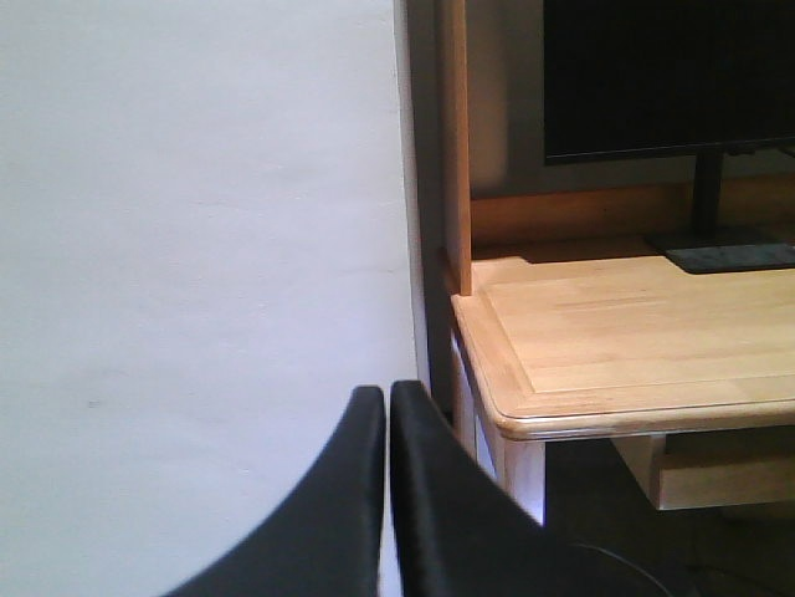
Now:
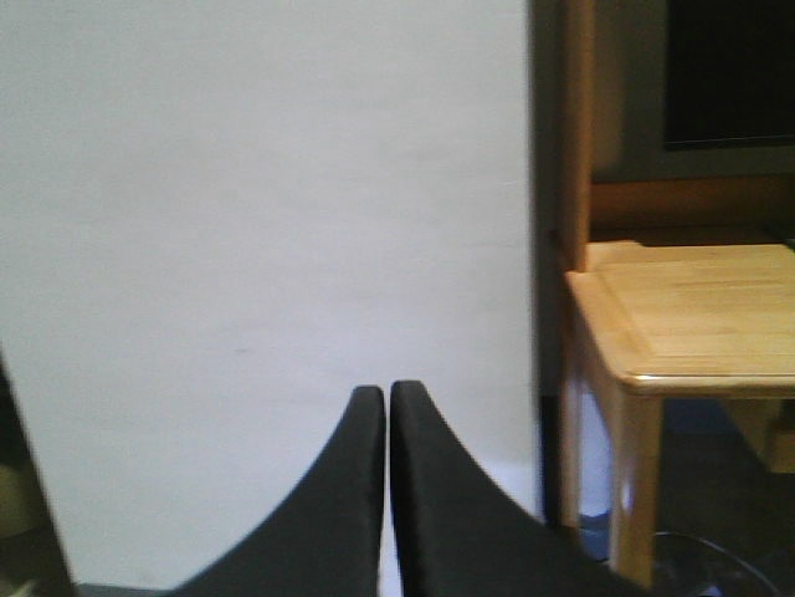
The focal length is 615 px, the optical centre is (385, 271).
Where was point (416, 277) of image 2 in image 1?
[292, 308]
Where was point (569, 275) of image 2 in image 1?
[454, 299]
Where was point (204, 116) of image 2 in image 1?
[30, 133]
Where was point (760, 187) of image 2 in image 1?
[639, 198]
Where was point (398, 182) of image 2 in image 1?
[264, 204]
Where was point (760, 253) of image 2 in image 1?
[641, 267]
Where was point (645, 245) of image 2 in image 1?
[530, 262]
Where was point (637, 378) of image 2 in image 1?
[517, 422]
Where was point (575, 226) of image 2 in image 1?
[459, 247]
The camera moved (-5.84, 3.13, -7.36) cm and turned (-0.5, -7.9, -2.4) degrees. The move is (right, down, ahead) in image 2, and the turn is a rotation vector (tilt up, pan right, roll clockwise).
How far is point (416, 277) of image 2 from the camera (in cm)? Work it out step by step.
In image 1: (292, 308)
Lens distortion: small
Without the rotation = (292, 308) rotated by (0.5, 7.9, 2.4) degrees = (376, 300)
Disparity in x = 376 - 416 = -40 px
Pixels from centre = 376 - 385 = -9 px
Depth = (focal length * move right - pixels from centre * move ahead) / disparity = (615 * (-5.84) - (-9) * (-7.36)) / (-40) = (-3591.6 - 66.24) / (-40) = -3657.84 / (-40) = 91.4 cm
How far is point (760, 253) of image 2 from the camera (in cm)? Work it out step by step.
In image 1: (641, 267)
Lens distortion: small
Without the rotation = (641, 267) rotated by (0.5, 7.9, 2.4) degrees = (747, 275)
Disparity in y = 275 - 253 = 22 px
Pixels from centre = 275 - 271 = 4 px
Depth = (focal length * move down - pixels from centre * move ahead) / disparity = (615 * 3.13 - 4 * (-7.36)) / 22 = (1924.95 - (-29.44)) / 22 = 1954.39 / 22 = 88.8 cm
